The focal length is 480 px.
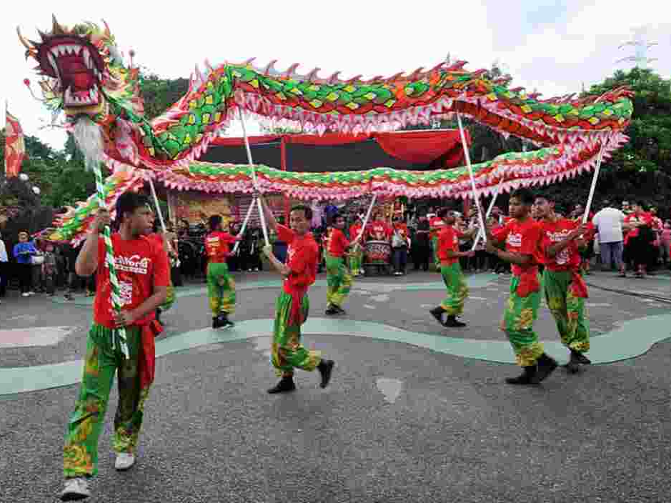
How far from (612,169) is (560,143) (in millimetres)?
9436

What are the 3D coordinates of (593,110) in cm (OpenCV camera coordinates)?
(371, -203, 692)

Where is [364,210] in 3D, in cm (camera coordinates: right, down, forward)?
(100, -140, 1640)

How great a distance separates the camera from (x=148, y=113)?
23.0 m

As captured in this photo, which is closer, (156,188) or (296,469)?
(296,469)

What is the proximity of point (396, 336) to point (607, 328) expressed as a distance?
286cm

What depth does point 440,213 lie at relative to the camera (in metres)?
7.25

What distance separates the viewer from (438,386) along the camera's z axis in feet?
14.2

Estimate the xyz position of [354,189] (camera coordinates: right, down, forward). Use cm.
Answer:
(54, -180, 1408)

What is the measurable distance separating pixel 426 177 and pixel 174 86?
699 inches

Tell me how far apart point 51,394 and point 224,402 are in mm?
1692

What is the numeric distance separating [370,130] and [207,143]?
210 centimetres

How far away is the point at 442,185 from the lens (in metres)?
13.7

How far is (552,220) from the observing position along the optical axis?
4.86 metres

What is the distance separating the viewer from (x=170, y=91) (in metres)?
25.6

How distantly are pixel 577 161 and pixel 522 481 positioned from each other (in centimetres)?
764

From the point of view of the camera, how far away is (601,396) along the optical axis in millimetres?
4024

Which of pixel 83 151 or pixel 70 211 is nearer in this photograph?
pixel 83 151

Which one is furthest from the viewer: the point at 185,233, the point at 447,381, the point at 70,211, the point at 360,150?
the point at 360,150

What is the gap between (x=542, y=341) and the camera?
5866mm

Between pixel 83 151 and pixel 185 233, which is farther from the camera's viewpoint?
pixel 185 233

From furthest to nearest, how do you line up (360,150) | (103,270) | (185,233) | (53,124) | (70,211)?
(360,150) → (185,233) → (70,211) → (53,124) → (103,270)

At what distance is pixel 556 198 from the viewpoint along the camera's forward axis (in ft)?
53.2
